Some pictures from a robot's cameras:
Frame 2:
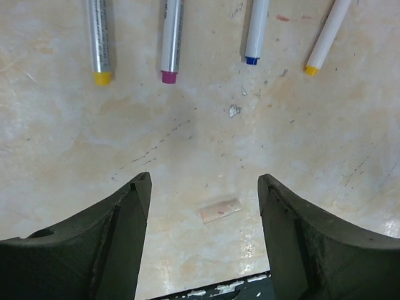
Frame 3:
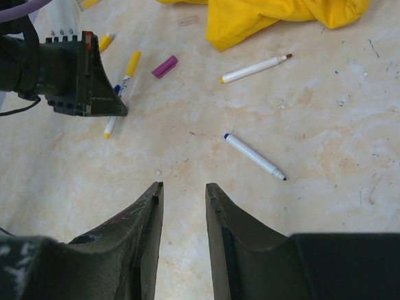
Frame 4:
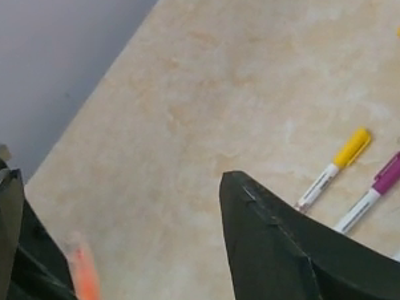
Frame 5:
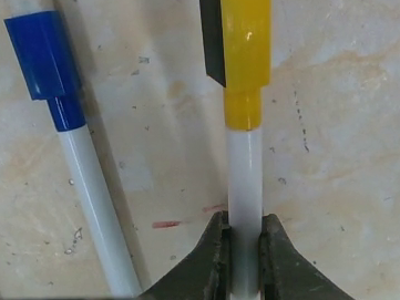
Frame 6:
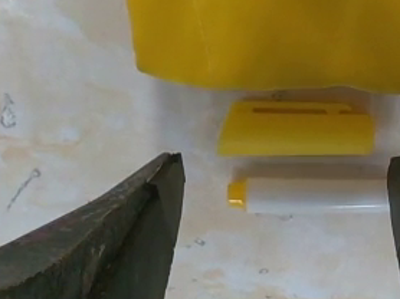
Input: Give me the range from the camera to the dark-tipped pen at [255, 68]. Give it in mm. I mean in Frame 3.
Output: 319 mm
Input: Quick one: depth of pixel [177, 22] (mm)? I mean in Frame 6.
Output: 123 mm
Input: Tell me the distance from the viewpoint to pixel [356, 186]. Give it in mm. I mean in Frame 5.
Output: 150 mm
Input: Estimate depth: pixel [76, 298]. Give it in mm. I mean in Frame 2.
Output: 70 mm
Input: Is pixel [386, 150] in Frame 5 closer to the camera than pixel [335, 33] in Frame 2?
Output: yes
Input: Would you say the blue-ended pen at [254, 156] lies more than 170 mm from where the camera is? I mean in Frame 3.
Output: yes
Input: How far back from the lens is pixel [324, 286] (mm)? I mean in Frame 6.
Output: 181 mm
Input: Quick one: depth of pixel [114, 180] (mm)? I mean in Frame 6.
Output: 177 mm
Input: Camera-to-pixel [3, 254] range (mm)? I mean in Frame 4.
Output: 121 mm
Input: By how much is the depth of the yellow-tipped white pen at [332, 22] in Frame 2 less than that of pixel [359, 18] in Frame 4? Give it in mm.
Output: 374 mm
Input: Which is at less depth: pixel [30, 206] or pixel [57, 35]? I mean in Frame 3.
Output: pixel [57, 35]
